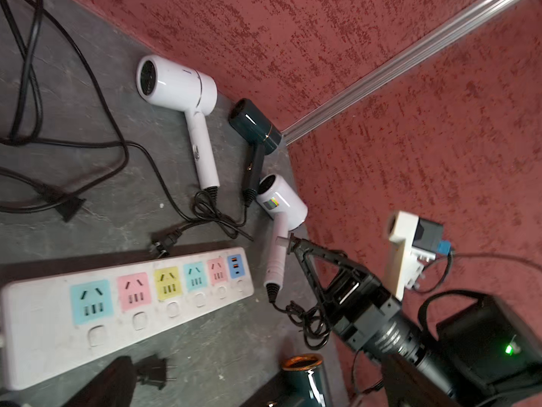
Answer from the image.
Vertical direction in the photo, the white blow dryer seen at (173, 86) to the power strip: down.
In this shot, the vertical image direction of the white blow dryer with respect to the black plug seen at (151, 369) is up.
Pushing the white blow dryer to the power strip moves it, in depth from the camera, closer
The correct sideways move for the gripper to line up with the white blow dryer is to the left.
